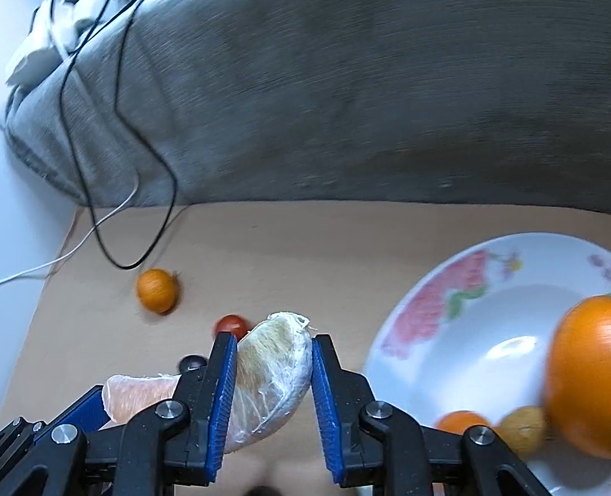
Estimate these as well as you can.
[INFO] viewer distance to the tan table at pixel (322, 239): 25.0 cm
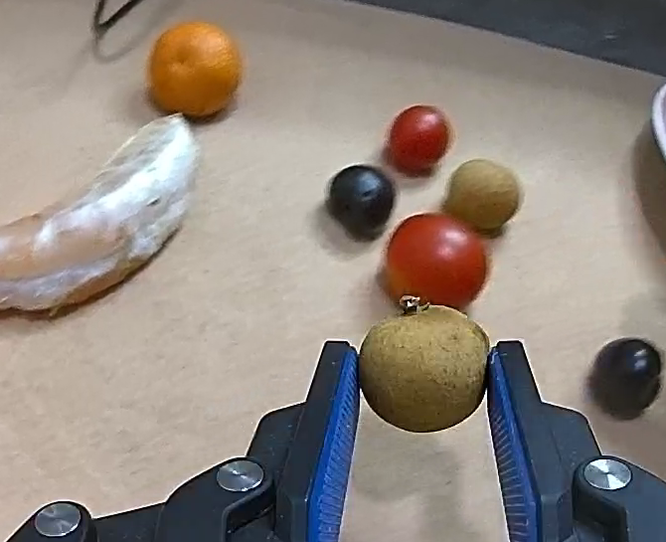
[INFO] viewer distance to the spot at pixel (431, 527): 14.6 cm
